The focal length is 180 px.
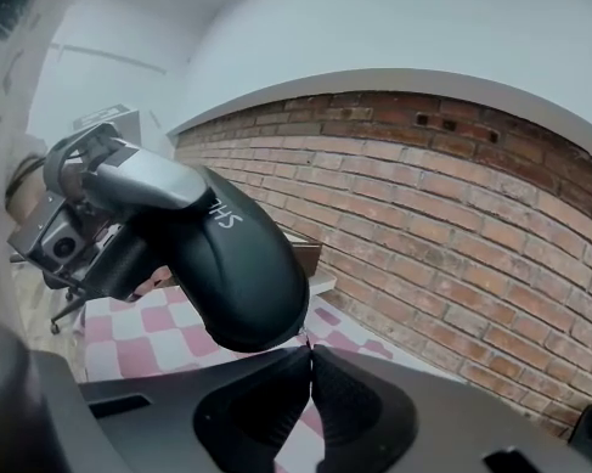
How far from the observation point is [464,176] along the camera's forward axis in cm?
33.7

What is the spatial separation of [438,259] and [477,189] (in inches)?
7.91

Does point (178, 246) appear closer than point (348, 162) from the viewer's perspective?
Yes

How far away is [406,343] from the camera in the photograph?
39.9cm

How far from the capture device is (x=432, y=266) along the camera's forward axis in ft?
1.249

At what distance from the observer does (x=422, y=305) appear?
0.386m

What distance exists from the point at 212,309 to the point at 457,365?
23.03 inches

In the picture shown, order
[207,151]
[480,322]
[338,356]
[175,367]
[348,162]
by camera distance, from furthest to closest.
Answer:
[207,151] > [348,162] > [480,322] > [175,367] > [338,356]

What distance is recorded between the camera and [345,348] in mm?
385

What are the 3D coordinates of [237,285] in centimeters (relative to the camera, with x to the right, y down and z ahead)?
(-3.1, 2.5, 9.2)

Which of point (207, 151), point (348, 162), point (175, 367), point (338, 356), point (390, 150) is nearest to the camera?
point (338, 356)

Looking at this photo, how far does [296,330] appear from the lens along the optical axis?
9.7 cm

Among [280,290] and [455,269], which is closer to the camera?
[280,290]

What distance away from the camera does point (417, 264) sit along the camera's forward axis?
405 mm

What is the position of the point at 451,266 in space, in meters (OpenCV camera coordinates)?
(0.374, 0.065, 0.350)

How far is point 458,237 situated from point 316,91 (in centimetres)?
63.7

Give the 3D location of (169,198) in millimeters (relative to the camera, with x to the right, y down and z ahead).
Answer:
(-68, -21, 91)

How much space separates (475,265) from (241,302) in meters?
0.501

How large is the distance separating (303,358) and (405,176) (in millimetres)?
503

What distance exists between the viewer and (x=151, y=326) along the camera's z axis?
30.7 cm

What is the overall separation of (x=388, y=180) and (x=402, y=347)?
0.471m

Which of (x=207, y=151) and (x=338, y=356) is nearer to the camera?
(x=338, y=356)

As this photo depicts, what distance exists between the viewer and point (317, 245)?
1.580 feet
